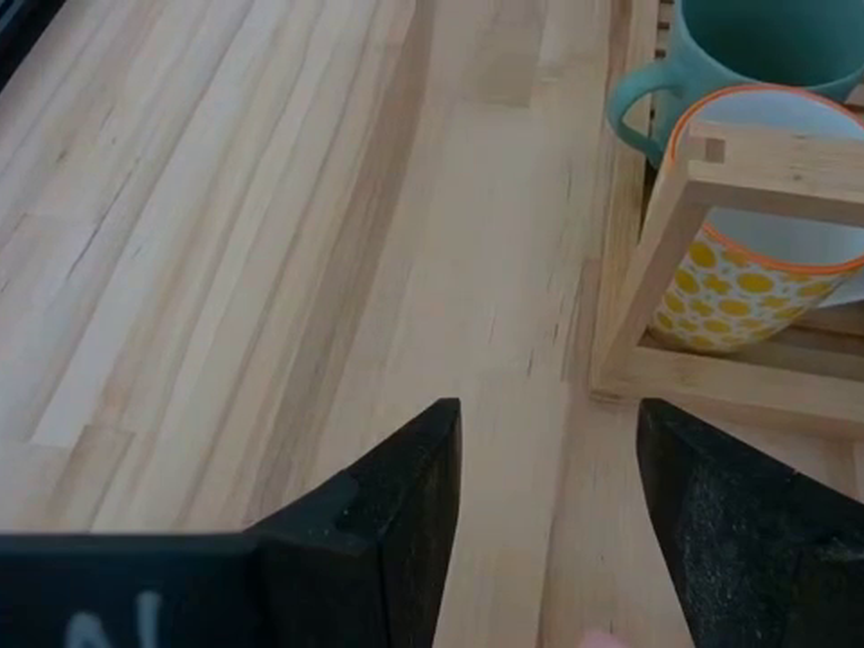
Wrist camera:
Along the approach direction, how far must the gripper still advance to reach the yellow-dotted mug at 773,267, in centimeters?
9.4 centimeters more.
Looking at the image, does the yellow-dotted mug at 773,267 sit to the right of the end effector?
Yes.
